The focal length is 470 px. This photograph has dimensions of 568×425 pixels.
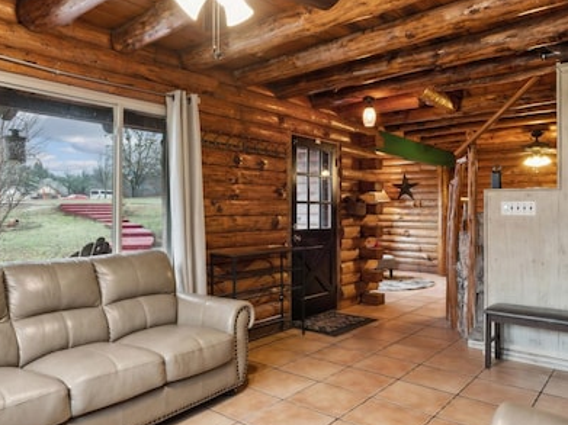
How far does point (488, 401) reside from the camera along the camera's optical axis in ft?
10.5

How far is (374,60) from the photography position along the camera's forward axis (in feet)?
14.5

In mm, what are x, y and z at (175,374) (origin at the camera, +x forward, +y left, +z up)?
(2748, 647, -962)

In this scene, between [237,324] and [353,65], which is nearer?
[237,324]

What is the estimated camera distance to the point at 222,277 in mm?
4577

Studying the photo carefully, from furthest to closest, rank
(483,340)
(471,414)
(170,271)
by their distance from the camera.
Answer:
(483,340)
(170,271)
(471,414)

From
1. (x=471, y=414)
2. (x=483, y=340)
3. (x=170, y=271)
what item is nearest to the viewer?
(x=471, y=414)

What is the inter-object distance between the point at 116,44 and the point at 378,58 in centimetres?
229

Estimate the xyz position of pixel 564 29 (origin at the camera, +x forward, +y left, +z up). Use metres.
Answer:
(3.45, -2.01, 1.31)

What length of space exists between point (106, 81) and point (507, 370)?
3979mm

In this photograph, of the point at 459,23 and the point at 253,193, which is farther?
the point at 253,193

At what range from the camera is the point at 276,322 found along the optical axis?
5.11 metres

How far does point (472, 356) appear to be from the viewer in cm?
422

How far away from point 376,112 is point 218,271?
10.4 feet

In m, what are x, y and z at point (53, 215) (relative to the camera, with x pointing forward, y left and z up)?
(3.48, 1.74, -0.02)

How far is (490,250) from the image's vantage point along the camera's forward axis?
169 inches

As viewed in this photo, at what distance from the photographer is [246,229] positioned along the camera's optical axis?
4879mm

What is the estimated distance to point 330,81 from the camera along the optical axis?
4778 mm

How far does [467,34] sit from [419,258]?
6766 millimetres

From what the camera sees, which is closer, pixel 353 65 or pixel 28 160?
pixel 28 160

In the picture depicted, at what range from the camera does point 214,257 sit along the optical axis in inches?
176

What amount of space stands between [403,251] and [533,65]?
6309 mm

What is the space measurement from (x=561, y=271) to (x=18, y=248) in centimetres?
424
